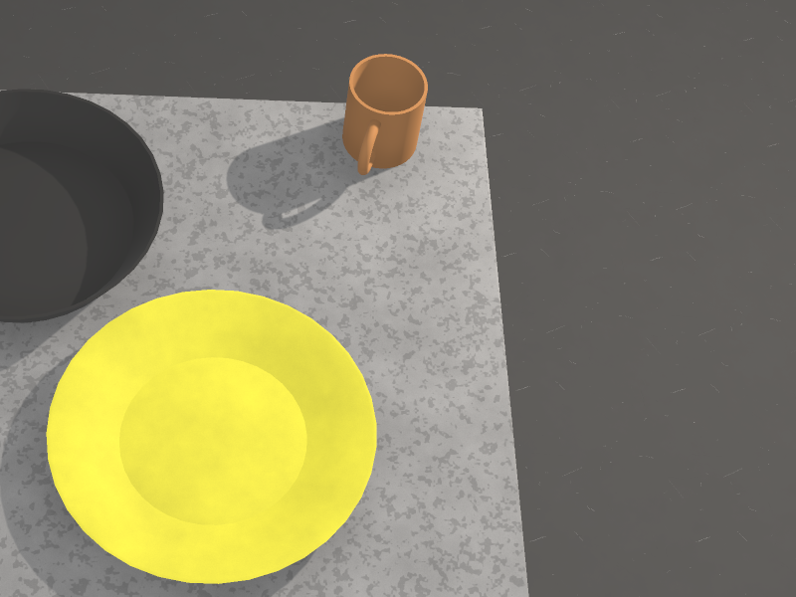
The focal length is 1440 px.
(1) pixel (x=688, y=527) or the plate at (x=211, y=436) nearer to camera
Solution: The plate at (x=211, y=436) is in front.
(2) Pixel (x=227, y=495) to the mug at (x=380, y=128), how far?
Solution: ~0.36 m
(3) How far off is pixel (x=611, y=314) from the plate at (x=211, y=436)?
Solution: I get 1.19 m.
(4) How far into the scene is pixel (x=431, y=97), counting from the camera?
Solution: About 2.45 m.
